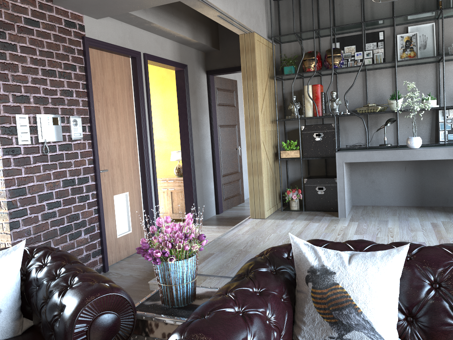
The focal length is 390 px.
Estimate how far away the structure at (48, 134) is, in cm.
367.8
